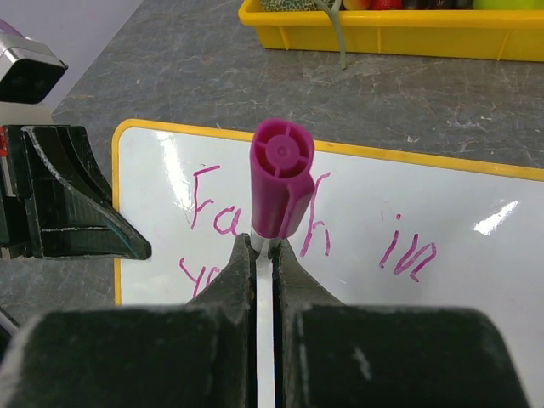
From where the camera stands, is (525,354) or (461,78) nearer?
(525,354)

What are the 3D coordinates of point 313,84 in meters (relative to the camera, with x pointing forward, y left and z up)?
(0.422, -0.054, 0.153)

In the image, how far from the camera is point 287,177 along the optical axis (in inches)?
2.65

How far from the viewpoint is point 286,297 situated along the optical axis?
0.283ft

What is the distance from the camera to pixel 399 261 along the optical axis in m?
0.187

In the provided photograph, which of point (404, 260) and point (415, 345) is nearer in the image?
point (415, 345)

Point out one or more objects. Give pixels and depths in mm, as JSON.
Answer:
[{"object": "magenta cap", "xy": [282, 174], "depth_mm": 68}]

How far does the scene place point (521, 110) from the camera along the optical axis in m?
0.324

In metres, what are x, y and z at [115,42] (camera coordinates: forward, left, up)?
(0.628, 0.297, 0.310)

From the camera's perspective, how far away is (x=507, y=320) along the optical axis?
0.035 meters

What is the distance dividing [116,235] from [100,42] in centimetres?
56.8

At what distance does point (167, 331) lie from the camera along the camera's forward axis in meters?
0.033

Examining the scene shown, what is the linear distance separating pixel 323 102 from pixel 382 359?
0.400 m

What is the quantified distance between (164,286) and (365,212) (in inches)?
6.34

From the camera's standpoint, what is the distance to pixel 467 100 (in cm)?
34.7

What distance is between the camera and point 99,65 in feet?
1.990

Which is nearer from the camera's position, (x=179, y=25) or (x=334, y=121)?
(x=334, y=121)

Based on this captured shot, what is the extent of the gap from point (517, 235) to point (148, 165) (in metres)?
0.228
